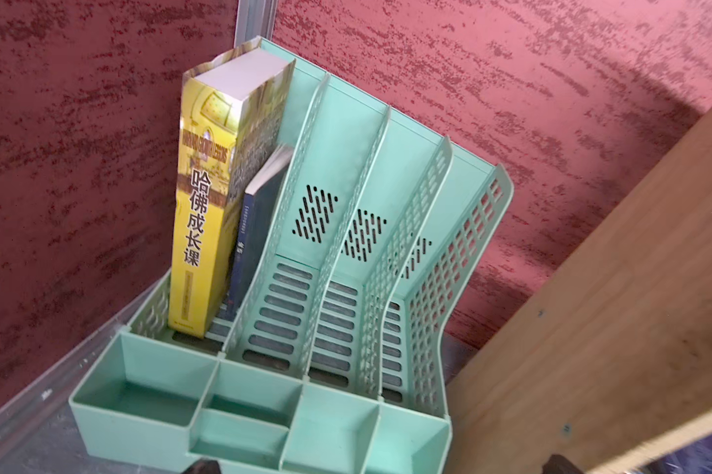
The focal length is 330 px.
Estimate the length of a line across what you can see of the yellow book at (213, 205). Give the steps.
Real size ≈ 29.1 cm
Edge pixels: (189, 334), (244, 43)
Size in pixels = sqrt((244 - 189)^2 + (334 - 43)^2) = 296 px
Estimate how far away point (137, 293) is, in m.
0.45
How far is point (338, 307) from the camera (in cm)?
52.3
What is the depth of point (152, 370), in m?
0.31
